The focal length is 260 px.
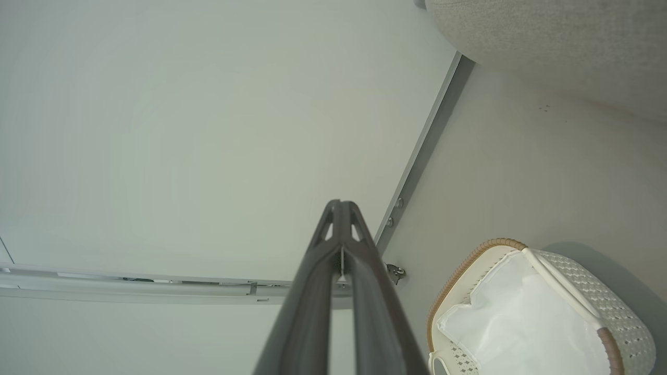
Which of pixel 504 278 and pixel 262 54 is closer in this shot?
pixel 504 278

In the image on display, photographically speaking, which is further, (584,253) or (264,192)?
(264,192)

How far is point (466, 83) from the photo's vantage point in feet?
2.37

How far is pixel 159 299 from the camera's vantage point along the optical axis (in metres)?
0.83

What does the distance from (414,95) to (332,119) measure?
0.759 ft

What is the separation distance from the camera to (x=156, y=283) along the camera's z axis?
901 millimetres

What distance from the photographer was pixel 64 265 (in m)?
0.82

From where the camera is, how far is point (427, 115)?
0.73m

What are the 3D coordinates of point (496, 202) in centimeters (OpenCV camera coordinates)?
(37.3, -0.8, 57.9)

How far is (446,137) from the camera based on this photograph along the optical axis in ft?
2.56

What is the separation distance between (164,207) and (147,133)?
0.743 ft

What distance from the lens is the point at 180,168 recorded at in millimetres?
701

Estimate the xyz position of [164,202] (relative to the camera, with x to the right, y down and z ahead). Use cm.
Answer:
(-49.6, -1.1, 75.2)

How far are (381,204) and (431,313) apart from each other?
44.7cm

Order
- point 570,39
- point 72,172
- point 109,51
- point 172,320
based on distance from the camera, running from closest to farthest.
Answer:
point 570,39 < point 109,51 < point 72,172 < point 172,320

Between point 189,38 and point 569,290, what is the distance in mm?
787

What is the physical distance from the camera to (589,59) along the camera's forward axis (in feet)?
0.62
